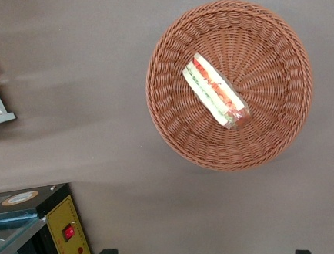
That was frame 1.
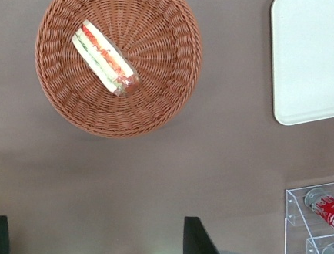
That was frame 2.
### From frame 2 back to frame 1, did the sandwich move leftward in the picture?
no

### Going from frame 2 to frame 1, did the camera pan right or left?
left

